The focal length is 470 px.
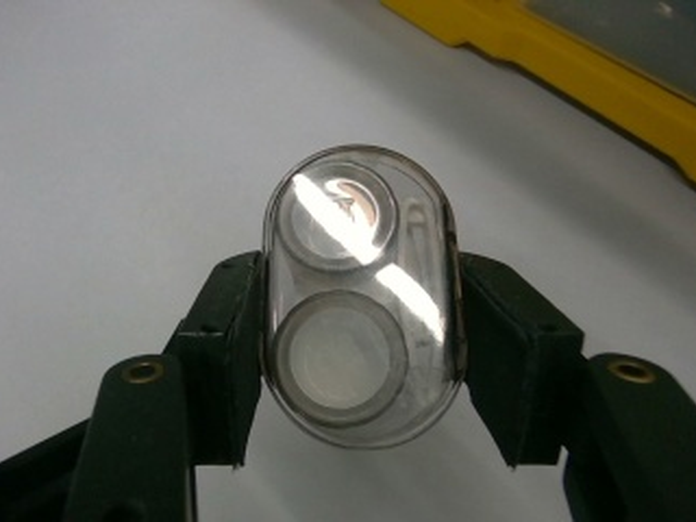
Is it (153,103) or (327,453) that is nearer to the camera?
(327,453)

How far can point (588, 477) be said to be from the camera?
6.7 cm

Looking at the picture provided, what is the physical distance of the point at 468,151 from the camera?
0.199 meters

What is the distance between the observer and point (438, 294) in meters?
0.090

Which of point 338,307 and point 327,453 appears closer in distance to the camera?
point 338,307

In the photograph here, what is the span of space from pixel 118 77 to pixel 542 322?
216 mm

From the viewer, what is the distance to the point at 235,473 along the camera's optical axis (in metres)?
0.136

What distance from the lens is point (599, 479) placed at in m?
0.065

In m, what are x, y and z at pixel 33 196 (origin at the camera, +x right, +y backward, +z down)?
(-0.124, -0.178, -0.025)

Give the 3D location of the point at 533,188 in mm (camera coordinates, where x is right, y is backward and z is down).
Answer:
(73, -190, -29)

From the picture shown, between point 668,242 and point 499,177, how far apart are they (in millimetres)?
65

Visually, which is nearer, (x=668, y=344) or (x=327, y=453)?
(x=327, y=453)

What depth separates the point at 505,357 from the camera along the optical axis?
78 mm

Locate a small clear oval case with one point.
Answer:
[359,294]

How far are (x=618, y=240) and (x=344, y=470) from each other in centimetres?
12.9

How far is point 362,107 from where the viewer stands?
0.684ft

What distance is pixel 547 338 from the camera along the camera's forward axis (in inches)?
2.77

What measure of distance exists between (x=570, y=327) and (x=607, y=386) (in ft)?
0.033
